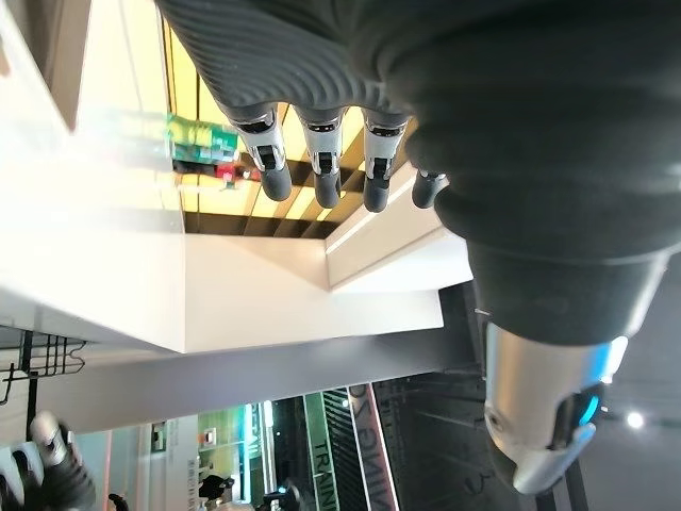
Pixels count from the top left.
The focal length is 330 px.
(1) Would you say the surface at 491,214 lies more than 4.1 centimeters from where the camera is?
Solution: Yes.
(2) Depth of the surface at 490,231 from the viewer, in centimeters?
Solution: 7.2 centimeters.
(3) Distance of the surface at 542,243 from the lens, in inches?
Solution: 2.6 inches.
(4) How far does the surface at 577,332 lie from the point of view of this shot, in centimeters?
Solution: 7.9 centimeters.
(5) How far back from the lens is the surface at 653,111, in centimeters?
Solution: 5.0 centimeters.
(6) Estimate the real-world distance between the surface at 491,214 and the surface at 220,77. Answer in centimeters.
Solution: 8.3 centimeters.
